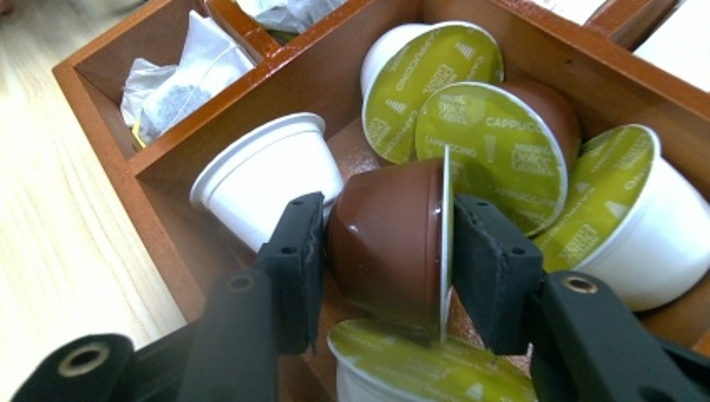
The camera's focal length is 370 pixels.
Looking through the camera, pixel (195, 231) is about 0.12 m away.
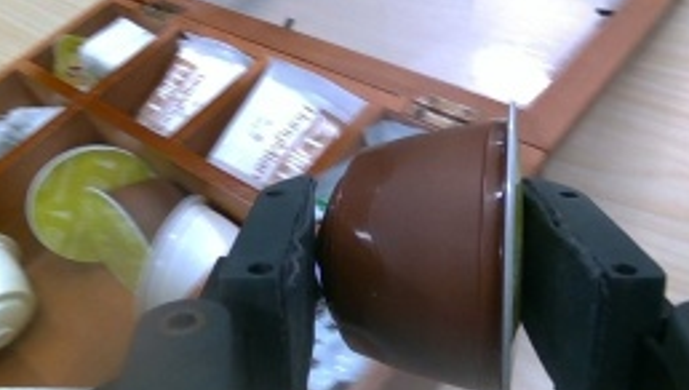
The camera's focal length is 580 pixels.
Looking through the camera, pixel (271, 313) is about 0.07 m away.
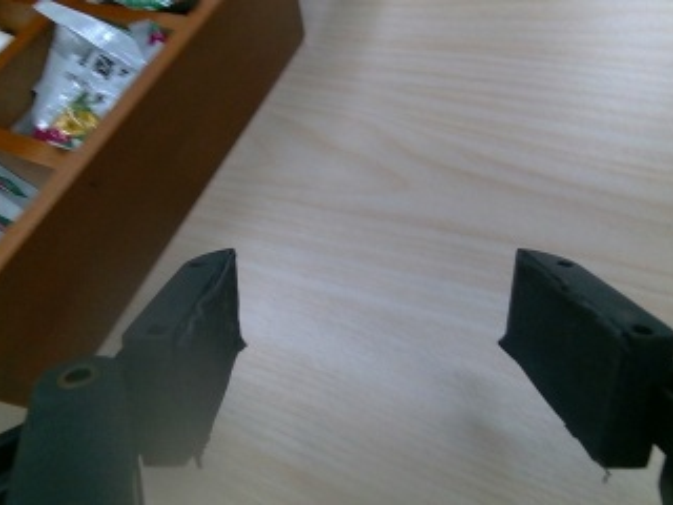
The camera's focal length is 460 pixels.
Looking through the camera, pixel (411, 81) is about 0.20 m away.
